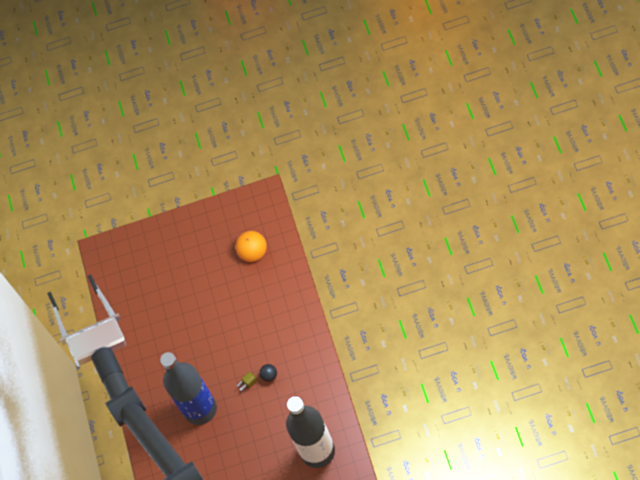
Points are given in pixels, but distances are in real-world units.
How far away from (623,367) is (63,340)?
5.084 ft

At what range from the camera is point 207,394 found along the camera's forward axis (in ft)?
10.729

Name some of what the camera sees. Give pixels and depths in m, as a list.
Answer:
- bottle (188, 390): 3.175 m

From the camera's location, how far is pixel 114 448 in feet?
13.326

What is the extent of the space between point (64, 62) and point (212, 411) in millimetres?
1692

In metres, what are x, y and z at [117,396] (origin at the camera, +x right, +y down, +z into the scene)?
(-0.407, 0.315, 3.051)

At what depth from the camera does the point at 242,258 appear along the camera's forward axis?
3.471m

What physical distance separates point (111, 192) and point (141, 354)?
1.069 meters

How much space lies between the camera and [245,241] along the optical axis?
345.3cm

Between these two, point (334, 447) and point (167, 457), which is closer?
point (167, 457)

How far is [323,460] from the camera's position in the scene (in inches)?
127.04

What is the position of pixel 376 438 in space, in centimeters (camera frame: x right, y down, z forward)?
(14.8, 51.8, 396.3)

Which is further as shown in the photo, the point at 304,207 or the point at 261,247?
the point at 304,207

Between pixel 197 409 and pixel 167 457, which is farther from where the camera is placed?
pixel 197 409

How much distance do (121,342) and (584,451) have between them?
4.417 ft

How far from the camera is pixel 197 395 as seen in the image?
3.214 m

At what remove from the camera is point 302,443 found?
10.212ft

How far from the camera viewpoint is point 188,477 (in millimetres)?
2830
